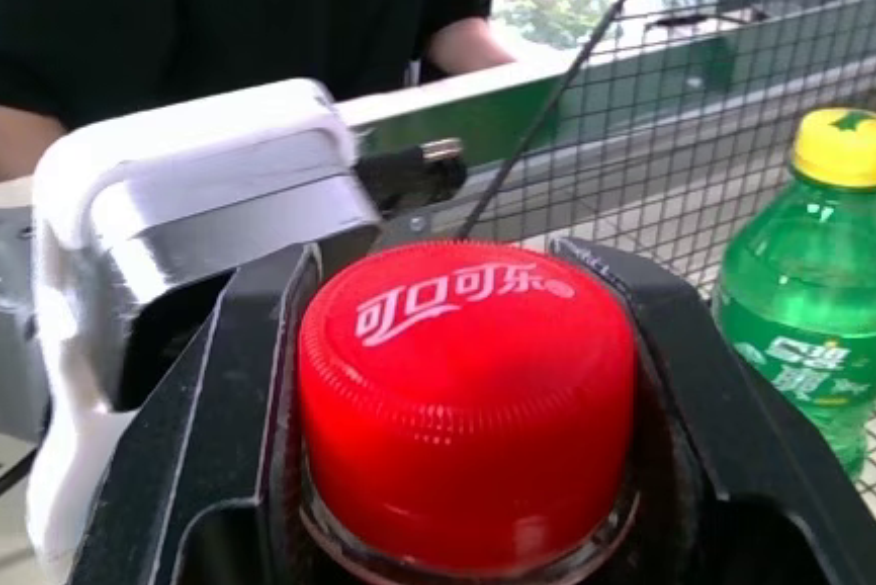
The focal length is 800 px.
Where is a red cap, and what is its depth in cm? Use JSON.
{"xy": [464, 395], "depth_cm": 6.2}
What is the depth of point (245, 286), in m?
0.079
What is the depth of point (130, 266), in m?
0.110
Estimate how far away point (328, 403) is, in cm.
6.6
